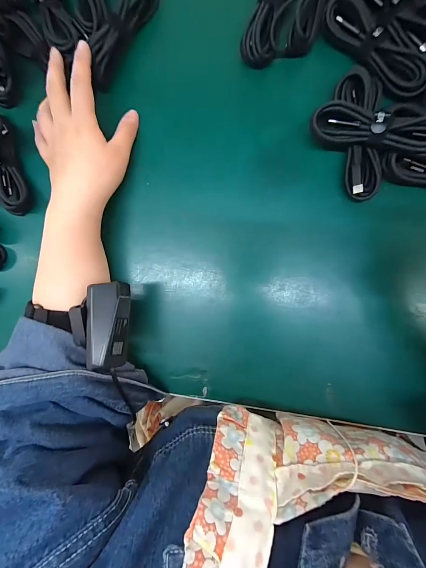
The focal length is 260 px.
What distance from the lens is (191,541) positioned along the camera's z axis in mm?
145

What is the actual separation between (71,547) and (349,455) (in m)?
0.202

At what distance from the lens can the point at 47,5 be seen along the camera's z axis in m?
0.257

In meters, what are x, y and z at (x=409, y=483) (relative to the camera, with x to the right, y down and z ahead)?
(0.141, 0.144, 0.197)

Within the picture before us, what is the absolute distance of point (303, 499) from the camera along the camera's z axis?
0.177 metres

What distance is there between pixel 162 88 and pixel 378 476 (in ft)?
1.329

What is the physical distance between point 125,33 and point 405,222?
1.186 ft

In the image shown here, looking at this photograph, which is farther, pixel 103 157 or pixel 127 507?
pixel 103 157

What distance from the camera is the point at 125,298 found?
22.0 cm

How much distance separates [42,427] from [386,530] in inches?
9.62

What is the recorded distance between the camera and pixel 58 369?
0.209m

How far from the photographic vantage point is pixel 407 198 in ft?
0.984

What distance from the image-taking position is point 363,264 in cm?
36.2

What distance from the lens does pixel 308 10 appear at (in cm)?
25.2

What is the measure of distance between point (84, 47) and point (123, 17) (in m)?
0.056

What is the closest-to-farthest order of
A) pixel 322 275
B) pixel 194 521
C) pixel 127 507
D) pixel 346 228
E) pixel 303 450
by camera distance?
pixel 194 521, pixel 127 507, pixel 303 450, pixel 346 228, pixel 322 275

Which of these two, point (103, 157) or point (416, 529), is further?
point (103, 157)

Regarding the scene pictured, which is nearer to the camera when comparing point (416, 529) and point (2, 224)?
point (416, 529)

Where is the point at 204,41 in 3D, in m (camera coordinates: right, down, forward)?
(-0.010, -0.263, 0.287)

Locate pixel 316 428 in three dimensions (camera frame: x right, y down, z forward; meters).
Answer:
(0.090, 0.127, 0.235)

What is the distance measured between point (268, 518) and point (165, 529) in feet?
0.218

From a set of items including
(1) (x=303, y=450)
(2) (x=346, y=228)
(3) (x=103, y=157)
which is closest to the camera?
(1) (x=303, y=450)

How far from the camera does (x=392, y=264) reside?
0.336 meters
